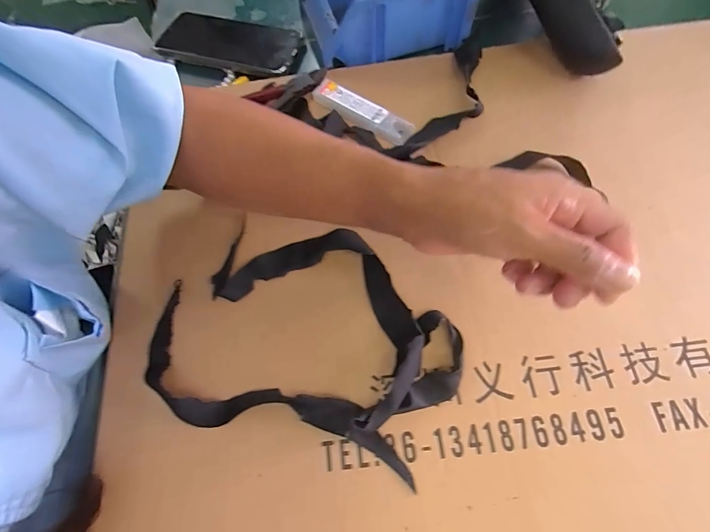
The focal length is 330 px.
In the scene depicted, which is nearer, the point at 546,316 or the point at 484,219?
the point at 484,219

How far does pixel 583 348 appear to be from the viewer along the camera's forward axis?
0.25m

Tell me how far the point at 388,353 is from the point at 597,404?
15.2 centimetres

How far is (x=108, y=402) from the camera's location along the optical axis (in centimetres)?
26.2

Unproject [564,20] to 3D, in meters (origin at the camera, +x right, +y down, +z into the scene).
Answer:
(0.221, -0.259, 0.352)

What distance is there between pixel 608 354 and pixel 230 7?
585 millimetres

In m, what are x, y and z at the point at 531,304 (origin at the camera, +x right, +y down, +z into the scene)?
(0.138, 0.030, 0.261)

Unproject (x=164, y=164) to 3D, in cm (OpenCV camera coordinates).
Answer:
(-12.6, -6.7, 22.0)

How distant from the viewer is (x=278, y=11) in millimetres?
428

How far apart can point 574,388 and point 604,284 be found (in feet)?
0.39

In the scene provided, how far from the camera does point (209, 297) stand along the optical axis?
28.2 cm

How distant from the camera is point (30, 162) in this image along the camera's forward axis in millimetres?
166

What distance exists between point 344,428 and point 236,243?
17.7 cm

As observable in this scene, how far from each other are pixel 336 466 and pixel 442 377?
9.8 centimetres

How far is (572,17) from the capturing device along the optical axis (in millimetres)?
341

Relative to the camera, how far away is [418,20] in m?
0.34

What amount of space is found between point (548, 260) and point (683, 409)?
185 millimetres

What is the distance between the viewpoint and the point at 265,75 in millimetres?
368

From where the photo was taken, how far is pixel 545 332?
256 millimetres

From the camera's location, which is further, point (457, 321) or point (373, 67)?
point (373, 67)

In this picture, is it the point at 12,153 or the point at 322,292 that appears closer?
the point at 12,153

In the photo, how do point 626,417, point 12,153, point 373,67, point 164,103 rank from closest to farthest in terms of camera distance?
point 12,153
point 164,103
point 626,417
point 373,67

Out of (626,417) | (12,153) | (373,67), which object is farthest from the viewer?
(373,67)
